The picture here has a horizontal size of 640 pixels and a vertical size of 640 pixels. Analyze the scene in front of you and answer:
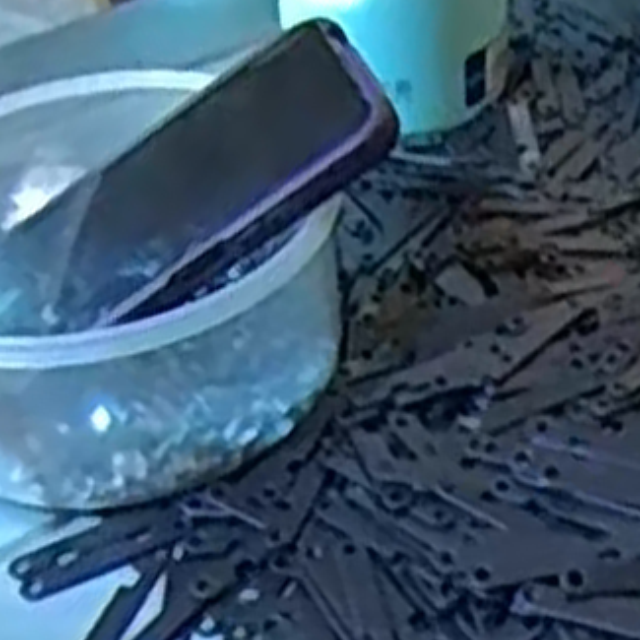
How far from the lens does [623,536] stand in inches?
16.39

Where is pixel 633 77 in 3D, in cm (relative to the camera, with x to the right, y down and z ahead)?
(12.7, -9.8, 63.8)

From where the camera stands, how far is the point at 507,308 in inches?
19.88

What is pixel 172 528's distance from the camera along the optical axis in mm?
457

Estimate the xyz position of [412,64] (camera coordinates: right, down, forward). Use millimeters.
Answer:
(35, -97, 598)

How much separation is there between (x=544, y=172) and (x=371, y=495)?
0.621ft

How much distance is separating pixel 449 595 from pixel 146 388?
11.6 centimetres

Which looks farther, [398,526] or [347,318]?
[347,318]

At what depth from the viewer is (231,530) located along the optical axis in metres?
0.453

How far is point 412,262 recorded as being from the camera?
1.784ft

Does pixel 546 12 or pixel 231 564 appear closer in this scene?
pixel 231 564

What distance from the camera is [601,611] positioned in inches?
15.82

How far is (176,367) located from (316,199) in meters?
0.069

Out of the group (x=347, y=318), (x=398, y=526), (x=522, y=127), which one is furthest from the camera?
(x=522, y=127)

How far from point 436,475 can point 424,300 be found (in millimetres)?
88

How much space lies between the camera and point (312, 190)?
0.450 metres

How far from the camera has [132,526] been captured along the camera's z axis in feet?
1.509

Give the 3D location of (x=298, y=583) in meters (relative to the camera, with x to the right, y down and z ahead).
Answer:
(-0.006, 0.072, 0.434)

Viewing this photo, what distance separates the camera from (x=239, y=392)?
0.487 m

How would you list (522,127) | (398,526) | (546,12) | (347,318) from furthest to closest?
1. (546,12)
2. (522,127)
3. (347,318)
4. (398,526)

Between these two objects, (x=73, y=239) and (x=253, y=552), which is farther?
(x=73, y=239)

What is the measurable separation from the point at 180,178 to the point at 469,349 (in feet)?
0.395

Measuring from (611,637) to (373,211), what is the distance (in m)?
0.218
